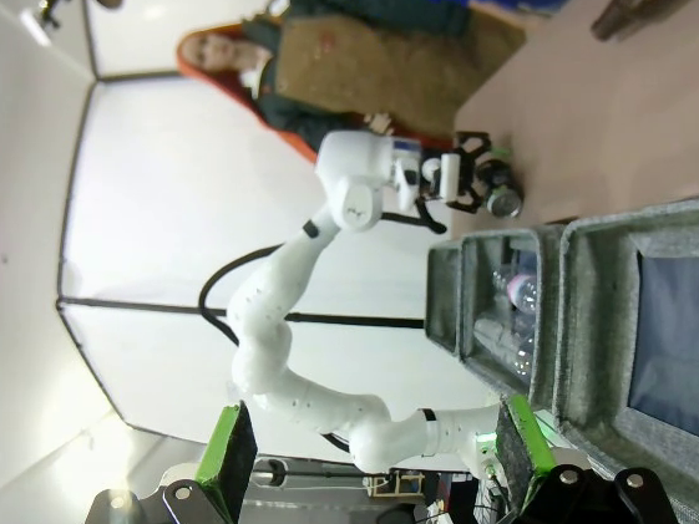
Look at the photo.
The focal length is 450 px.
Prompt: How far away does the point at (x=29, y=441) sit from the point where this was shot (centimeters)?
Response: Estimated at 156.8 cm.

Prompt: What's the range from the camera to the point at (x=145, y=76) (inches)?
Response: 59.5 in, roughly.

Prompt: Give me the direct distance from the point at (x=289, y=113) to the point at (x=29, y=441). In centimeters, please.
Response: Looks like 179.0 cm.

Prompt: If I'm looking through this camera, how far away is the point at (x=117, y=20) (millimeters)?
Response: Estimated at 1431 mm.

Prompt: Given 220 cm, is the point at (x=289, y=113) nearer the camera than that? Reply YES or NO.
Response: YES

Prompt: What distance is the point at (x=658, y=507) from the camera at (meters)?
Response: I'd estimate 0.078 m.

